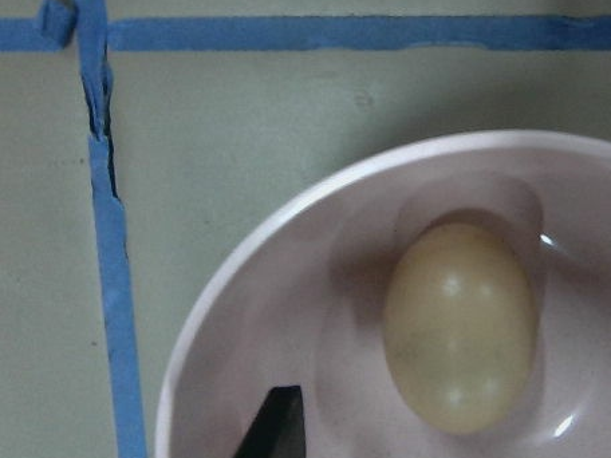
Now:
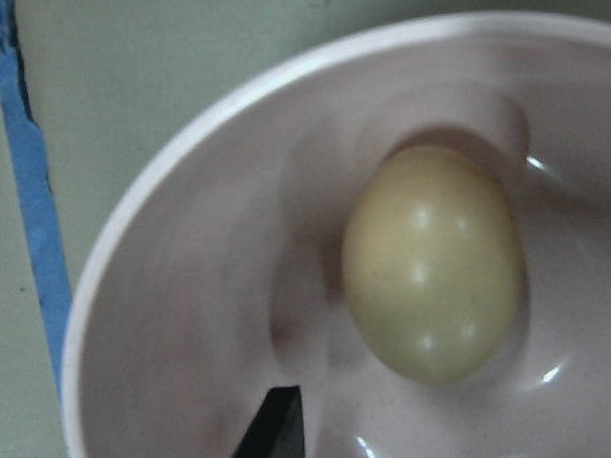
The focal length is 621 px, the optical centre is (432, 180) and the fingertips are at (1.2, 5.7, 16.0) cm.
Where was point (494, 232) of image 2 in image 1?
[514, 299]
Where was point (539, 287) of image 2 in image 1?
[551, 348]
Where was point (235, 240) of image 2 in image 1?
[289, 304]
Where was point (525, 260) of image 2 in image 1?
[540, 323]
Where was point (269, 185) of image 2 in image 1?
[321, 258]
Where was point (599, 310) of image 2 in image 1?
[604, 369]
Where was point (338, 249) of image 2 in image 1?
[377, 312]
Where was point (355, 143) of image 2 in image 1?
[394, 221]
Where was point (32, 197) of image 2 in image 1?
[110, 262]
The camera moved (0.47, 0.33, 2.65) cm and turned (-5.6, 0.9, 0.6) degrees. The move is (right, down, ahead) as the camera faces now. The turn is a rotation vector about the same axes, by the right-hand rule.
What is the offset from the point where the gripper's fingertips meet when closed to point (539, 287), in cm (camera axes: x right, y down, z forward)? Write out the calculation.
Same point in image 1: (551, 348)
Lens distortion: small
With the camera's turn undone = (551, 348) rotated by (5.6, -0.9, -0.6) degrees = (540, 283)
Shift in y = 283 − 287 = -4 px, too small to triangulate
Depth by eye ≈ 16.9 cm
Right of the camera = (x − centre x) × depth / focal length = (539 − 432) × 16.9 / 621 = 2.9 cm
Down from the camera = (y − centre y) × depth / focal length = (287 − 180) × 16.9 / 621 = 2.9 cm
From the fingertips = (right, down, depth) − fingertips = (2.9, 2.9, 16.9) − (1.2, 5.7, 16.0) = (1.7, -2.8, 0.9) cm
Would closing now pinch that exact spot? no
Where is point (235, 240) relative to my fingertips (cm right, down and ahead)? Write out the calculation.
Same point in image 1: (289, 304)
Lens distortion: small
With the camera's turn undone = (289, 304) rotated by (5.6, -0.9, -0.6) degrees = (282, 244)
Shift in x = 282 − 235 = 47 px
Pixels from centre = 282 − 432 = -150 px
Depth = (focal length × move right − pixels from centre × move ahead) / shift = (621 × 0.47 − (-150) × 2.65) / 47 = (291.87 − (-397.5)) / 47 = 689.37 / 47 = 14.7 cm
Right of the camera = (x − centre x) × depth / focal length = (235 − 432) × 14.7 / 621 = -4.7 cm
Down from the camera = (y − centre y) × depth / focal length = (240 − 180) × 14.7 / 621 = 1.4 cm
From the fingertips = (right, down, depth) − fingertips = (-4.7, 1.4, 14.7) − (1.2, 5.7, 16.0) = (-5.9, -4.3, -1.3) cm
Would closing now pinch that exact spot? no
